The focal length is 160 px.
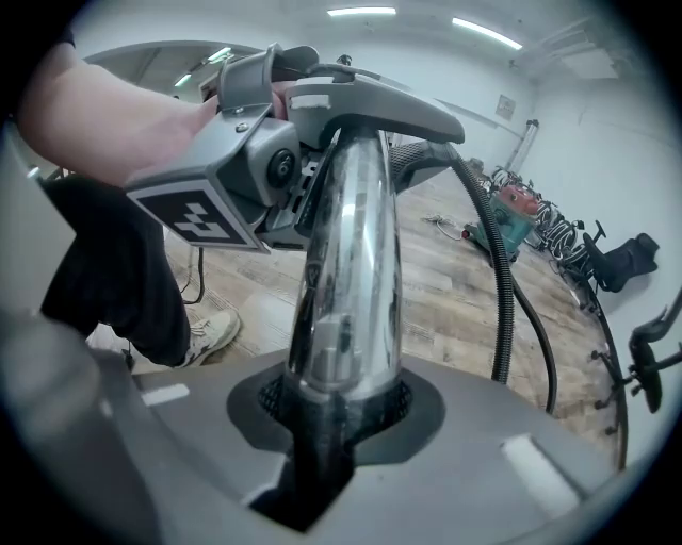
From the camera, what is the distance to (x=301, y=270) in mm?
636

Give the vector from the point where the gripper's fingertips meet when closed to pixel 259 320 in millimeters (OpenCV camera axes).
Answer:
(-263, 122, 376)

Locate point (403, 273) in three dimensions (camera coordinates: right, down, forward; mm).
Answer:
(267, 22, 669)

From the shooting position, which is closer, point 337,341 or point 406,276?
point 337,341

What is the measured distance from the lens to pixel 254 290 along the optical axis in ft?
1.830

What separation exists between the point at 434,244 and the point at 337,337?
3.058 feet

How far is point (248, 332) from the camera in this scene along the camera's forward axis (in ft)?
1.485

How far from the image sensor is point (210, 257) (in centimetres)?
64.3

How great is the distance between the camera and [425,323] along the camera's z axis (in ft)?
1.701

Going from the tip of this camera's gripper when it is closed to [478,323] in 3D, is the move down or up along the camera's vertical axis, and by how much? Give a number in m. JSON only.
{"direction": "down", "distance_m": 0.169}

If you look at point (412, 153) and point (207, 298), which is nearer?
point (412, 153)

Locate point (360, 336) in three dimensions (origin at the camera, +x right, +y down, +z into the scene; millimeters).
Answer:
(8, 29, 63)

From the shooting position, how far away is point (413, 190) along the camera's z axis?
1.373m

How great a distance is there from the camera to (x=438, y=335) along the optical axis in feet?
1.592

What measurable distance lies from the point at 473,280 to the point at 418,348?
49.4 cm

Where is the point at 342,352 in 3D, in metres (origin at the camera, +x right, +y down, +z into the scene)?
(0.000, 0.035, 0.062)

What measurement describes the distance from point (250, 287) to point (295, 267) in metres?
0.193

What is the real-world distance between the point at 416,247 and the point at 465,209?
0.991 meters

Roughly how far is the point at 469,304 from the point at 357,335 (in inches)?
29.47

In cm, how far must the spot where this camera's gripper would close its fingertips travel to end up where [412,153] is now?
14.4

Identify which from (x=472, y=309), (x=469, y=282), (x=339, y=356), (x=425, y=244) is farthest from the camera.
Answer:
(x=425, y=244)

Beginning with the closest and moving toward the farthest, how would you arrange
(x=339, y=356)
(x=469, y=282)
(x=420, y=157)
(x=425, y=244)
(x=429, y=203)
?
(x=339, y=356)
(x=420, y=157)
(x=469, y=282)
(x=425, y=244)
(x=429, y=203)

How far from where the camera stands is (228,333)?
1.325 feet

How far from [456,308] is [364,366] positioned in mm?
684

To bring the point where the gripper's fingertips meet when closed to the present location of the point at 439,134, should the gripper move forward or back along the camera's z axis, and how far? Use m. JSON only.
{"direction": "back", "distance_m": 0.038}

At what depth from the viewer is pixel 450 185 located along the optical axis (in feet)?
5.609
